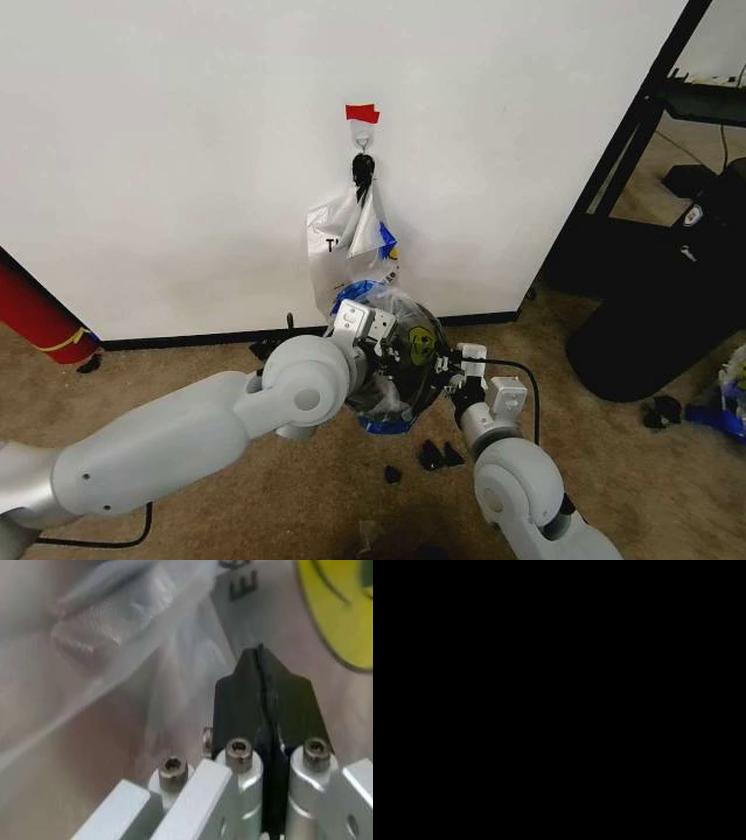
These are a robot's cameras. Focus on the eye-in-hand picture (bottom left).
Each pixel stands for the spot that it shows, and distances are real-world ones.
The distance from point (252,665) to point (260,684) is 0.009 m.
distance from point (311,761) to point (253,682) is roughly 0.035 m
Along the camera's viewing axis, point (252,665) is 0.119 m out.
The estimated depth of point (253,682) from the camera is 0.112 m.
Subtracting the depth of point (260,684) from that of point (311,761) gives -0.030 m.
